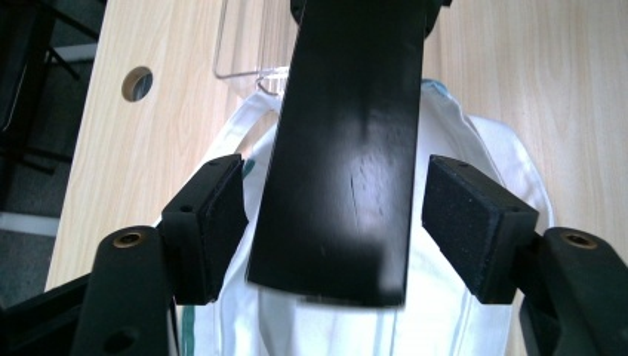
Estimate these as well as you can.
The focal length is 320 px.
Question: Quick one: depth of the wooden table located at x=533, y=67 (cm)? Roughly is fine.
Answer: 27 cm

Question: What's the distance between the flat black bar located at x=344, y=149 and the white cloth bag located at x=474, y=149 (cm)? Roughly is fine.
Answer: 13 cm

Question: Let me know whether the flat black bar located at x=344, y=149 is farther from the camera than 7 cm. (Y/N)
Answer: Y

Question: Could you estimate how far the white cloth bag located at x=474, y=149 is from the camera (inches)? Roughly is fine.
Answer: 8 in

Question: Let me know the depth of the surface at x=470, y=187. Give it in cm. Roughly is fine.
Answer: 8 cm

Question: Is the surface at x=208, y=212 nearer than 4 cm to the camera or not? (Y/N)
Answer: N

